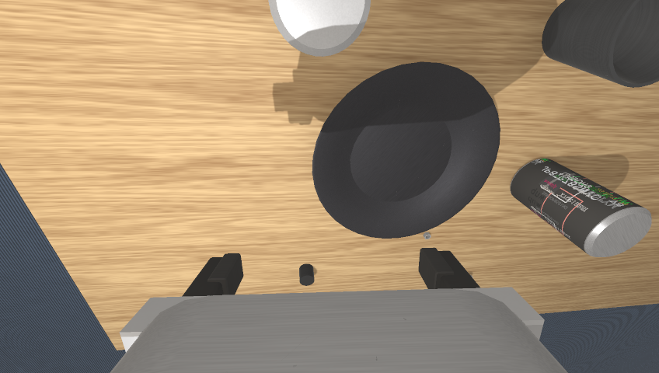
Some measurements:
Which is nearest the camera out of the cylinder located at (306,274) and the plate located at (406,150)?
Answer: the plate
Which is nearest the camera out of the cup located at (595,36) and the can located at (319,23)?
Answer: the can
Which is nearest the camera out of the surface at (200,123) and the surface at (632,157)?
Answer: the surface at (200,123)
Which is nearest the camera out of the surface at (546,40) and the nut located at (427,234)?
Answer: the surface at (546,40)
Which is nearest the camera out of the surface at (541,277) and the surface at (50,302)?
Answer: the surface at (541,277)
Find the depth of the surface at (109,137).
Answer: 28.8 cm
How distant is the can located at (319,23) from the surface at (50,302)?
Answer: 189.9 cm
